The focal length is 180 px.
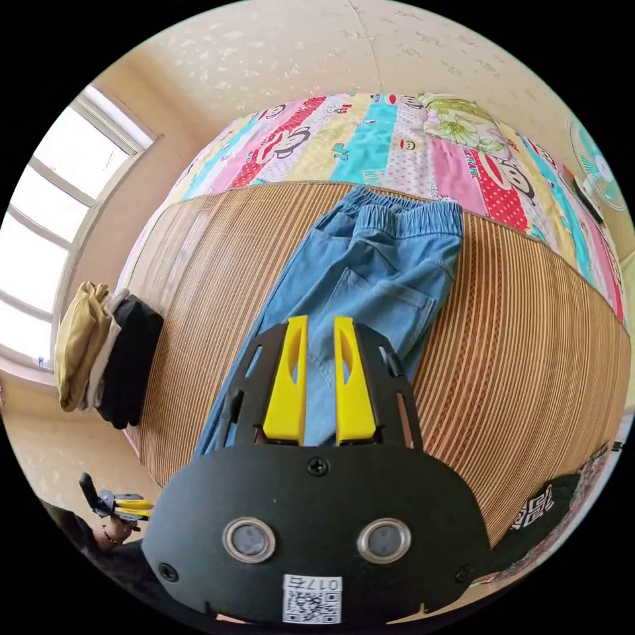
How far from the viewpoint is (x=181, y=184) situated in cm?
54.9

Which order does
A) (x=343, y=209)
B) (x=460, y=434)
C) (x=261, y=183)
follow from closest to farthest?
(x=460, y=434), (x=343, y=209), (x=261, y=183)

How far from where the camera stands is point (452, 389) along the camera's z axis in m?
0.191

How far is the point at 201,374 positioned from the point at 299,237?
0.302 m

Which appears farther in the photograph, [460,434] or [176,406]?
[176,406]

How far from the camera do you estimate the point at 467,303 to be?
0.201m

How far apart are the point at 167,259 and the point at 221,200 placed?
0.232m

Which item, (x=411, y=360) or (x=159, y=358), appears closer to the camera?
(x=411, y=360)

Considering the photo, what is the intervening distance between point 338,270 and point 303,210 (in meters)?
0.168

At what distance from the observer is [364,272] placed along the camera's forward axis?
0.227m

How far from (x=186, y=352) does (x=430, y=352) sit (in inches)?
16.78

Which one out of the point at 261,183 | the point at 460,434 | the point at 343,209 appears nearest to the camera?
the point at 460,434

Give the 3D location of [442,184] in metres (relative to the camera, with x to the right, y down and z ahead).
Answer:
(0.242, -0.275, 0.247)

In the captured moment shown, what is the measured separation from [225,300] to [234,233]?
15.5 centimetres

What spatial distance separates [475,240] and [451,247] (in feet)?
0.351

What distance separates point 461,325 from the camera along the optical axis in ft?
0.657

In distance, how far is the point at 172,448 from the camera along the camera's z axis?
287mm

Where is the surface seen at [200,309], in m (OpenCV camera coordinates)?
(-0.238, -0.032, 0.327)

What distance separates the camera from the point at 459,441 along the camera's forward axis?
0.563 feet

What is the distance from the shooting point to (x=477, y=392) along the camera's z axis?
179 mm

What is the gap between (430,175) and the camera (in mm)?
257

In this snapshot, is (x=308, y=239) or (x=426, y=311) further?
(x=308, y=239)

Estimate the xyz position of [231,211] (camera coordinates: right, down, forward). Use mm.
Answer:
(-210, -274, 367)
